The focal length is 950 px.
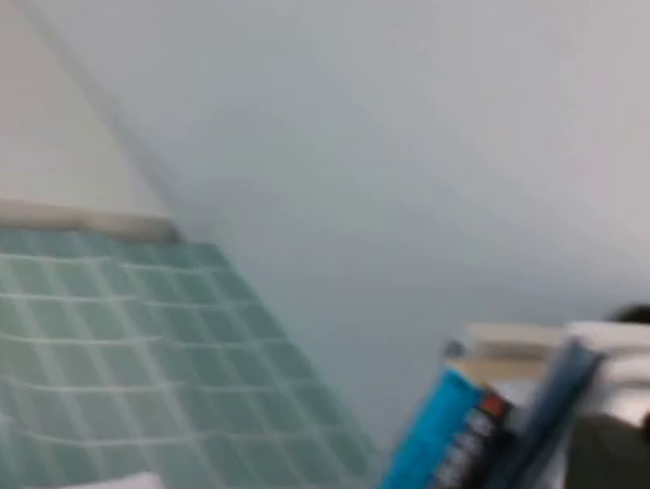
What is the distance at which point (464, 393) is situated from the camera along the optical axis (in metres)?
0.425

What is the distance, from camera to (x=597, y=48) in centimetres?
57.2

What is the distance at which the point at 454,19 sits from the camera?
634 millimetres

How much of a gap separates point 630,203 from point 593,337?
202 mm

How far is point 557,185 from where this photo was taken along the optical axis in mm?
594

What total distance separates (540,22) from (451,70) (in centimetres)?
6.7

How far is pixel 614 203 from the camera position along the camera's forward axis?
0.571 metres

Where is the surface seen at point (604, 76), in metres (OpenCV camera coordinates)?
(0.161, -0.098, 0.570)

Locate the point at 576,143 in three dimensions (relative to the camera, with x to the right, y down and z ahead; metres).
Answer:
(0.149, -0.061, 0.584)

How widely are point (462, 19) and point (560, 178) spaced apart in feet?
0.407

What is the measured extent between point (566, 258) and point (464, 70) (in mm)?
139

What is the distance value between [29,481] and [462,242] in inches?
12.21

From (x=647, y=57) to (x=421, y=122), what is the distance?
0.507ft

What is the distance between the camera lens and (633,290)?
1.857 feet

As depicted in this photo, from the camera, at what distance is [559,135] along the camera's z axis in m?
0.591

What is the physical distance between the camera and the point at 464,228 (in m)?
0.637

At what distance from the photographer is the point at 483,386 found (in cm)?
41.9

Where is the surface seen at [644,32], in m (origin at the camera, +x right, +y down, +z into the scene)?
(0.178, -0.119, 0.554)
